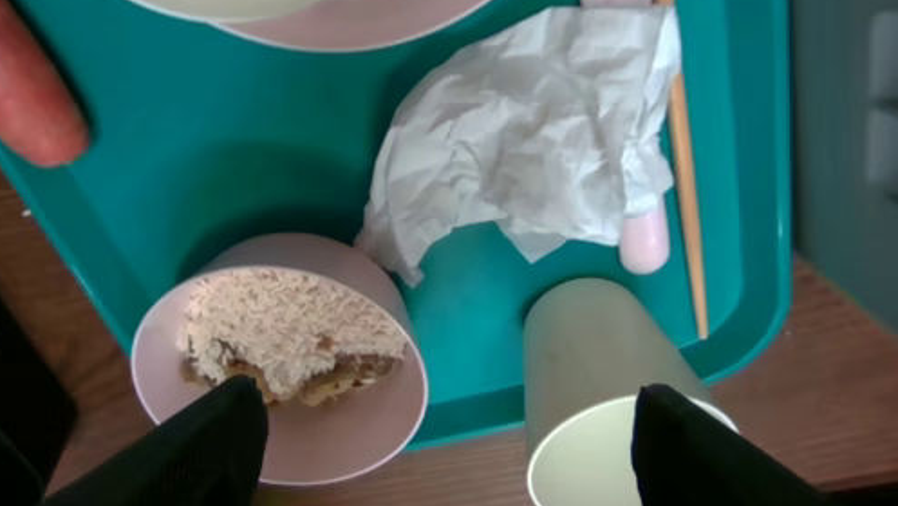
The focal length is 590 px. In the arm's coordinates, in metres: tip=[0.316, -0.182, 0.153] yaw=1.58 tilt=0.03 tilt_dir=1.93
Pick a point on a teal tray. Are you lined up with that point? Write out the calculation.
Teal tray: at (187, 185)
Spot straight below the gripper: (441, 134)
Error right in the image ≈ -0.108 m
Error up in the image ≈ -0.032 m
Image right, in the arm's axes = (cos(yaw), sin(yaw)) = (cos(1.58), sin(1.58)) = (-0.009, 1.000)
Image up, in the arm's axes = (-sin(yaw), cos(yaw)) = (-1.000, -0.009)
Move = error right · image right + error up · image up = -0.108 · (-0.009, 1.000) + (-0.032) · (-1.000, -0.009) = (0.033, -0.108) m
New position = tip + move = (0.316, -0.182) + (0.033, -0.108) = (0.349, -0.290) m
Length of the move = √(0.033² + (-0.108)²) = 0.113 m
Lined up (within 0.02 m)? 0.113 ≥ 0.02, so no
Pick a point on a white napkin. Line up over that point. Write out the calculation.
White napkin: at (519, 149)
Spot straight below the gripper: (441, 134)
Error right in the image ≈ 0.028 m
Error up in the image ≈ -0.003 m
Image right, in the arm's axes = (cos(yaw), sin(yaw)) = (cos(1.58), sin(1.58)) = (-0.009, 1.000)
Image up, in the arm's axes = (-sin(yaw), cos(yaw)) = (-1.000, -0.009)
Move = error right · image right + error up · image up = 0.028 · (-0.009, 1.000) + (-0.003) · (-1.000, -0.009) = (0.003, 0.028) m
New position = tip + move = (0.316, -0.182) + (0.003, 0.028) = (0.319, -0.154) m
Length of the move = √(0.003² + 0.028²) = 0.028 m
Already lined up (within 0.02 m)? 0.028 ≥ 0.02, so no
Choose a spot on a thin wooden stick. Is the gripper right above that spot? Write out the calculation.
Thin wooden stick: at (692, 253)
Spot straight below the gripper: (441, 134)
Error right in the image ≈ 0.113 m
Error up in the image ≈ -0.064 m
Image right, in the arm's axes = (cos(yaw), sin(yaw)) = (cos(1.58), sin(1.58)) = (-0.009, 1.000)
Image up, in the arm's axes = (-sin(yaw), cos(yaw)) = (-1.000, -0.009)
Move = error right · image right + error up · image up = 0.113 · (-0.009, 1.000) + (-0.064) · (-1.000, -0.009) = (0.063, 0.114) m
New position = tip + move = (0.316, -0.182) + (0.063, 0.114) = (0.379, -0.068) m
Length of the move = √(0.063² + 0.114²) = 0.130 m
Lined up (within 0.02 m)? 0.130 ≥ 0.02, so no
